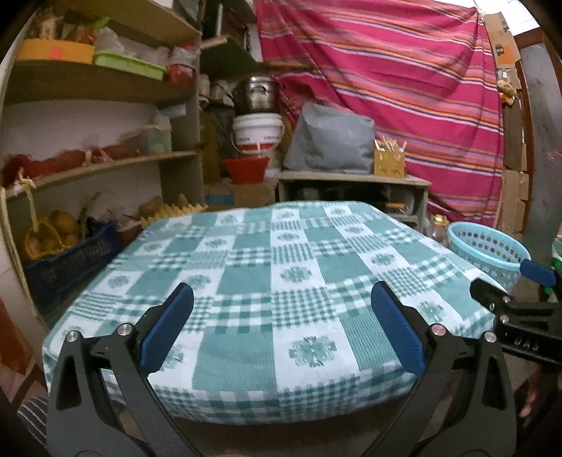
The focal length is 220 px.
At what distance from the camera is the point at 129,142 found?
65.8cm

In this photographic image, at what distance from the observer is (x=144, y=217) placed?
81.2cm

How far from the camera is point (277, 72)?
1.207 meters

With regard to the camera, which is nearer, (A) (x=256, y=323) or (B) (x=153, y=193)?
(A) (x=256, y=323)

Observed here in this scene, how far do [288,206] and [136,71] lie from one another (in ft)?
2.341

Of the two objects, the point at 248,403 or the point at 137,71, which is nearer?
the point at 248,403

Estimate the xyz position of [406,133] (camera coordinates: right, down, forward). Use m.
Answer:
(0.771, -0.553, 1.090)

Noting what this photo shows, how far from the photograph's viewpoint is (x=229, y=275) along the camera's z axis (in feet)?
1.097

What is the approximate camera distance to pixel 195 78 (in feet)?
2.565

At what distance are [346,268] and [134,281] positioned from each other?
0.364 m

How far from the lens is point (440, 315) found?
0.200 m

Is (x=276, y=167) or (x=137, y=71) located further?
(x=276, y=167)

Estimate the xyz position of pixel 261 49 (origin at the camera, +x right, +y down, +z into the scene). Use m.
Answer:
(-0.137, -1.203, 1.141)

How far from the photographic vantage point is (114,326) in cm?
19.9

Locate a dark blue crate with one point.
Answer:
(70,260)

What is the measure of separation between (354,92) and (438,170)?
729 millimetres

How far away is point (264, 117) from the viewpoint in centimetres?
108.5

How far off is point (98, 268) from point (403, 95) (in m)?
1.687
